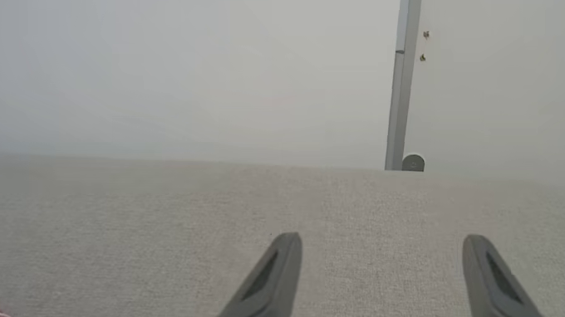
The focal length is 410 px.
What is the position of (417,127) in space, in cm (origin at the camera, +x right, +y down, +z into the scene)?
(25.8, -6.1, 76.2)

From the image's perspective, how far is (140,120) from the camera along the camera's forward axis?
76.2 cm

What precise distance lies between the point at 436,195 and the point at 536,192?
0.134 meters

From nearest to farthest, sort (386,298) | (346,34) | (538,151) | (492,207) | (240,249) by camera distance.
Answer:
(386,298)
(240,249)
(492,207)
(346,34)
(538,151)

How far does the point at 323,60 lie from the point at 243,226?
36.8 centimetres

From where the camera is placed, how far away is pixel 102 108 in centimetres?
76.3

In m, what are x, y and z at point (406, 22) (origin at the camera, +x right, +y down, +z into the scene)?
(0.196, -0.218, 0.636)

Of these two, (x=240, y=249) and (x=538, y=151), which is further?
(x=538, y=151)

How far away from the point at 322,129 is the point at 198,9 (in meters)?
0.262

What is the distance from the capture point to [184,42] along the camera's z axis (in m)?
0.681

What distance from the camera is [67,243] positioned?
1.194ft

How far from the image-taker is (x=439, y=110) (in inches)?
28.96

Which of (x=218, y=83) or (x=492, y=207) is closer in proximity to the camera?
(x=492, y=207)

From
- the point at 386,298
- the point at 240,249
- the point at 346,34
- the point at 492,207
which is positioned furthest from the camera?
the point at 346,34

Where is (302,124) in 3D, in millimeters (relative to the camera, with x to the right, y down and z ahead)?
(36, -58, 716)

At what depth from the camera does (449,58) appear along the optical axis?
685 millimetres

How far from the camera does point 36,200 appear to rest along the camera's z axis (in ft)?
1.405

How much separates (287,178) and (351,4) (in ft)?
1.009

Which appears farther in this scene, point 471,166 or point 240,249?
point 471,166

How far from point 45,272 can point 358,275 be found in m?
0.229

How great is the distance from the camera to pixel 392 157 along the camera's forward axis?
2.450 ft

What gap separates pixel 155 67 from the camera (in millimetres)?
711

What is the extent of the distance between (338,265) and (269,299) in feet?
0.814
